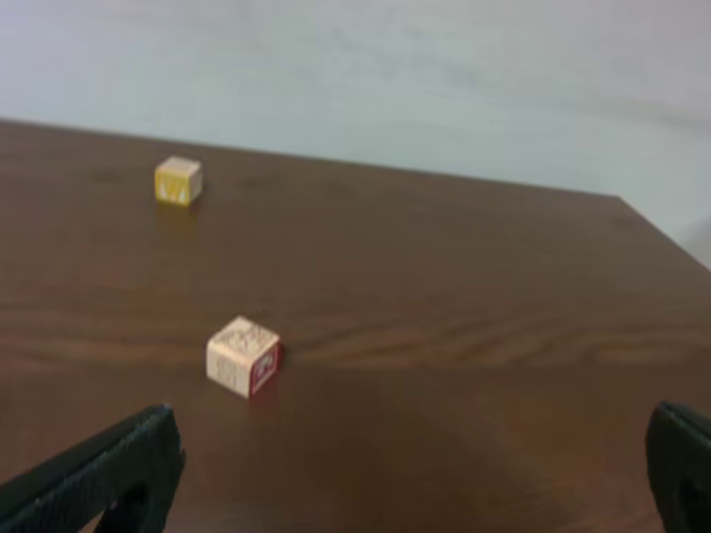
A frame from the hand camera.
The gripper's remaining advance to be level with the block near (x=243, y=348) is 15.7 centimetres.
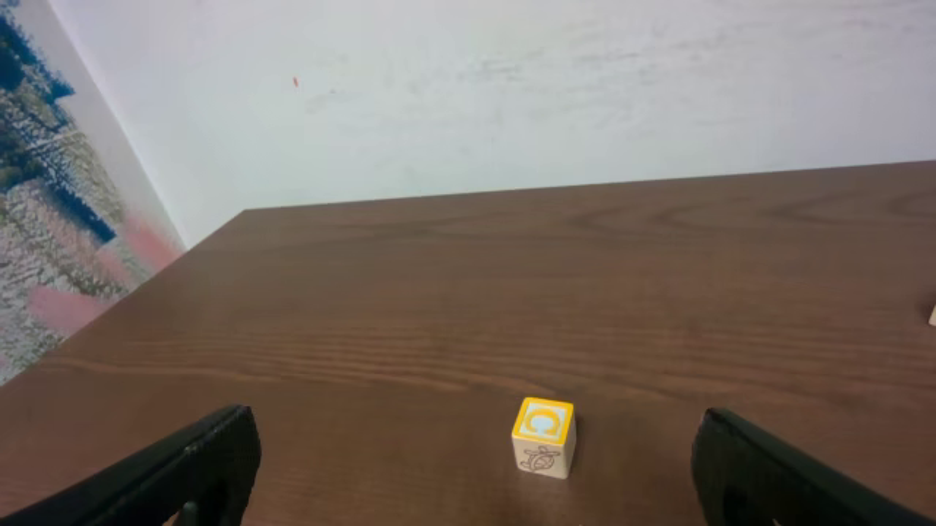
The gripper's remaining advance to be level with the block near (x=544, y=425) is 12.5 centimetres.
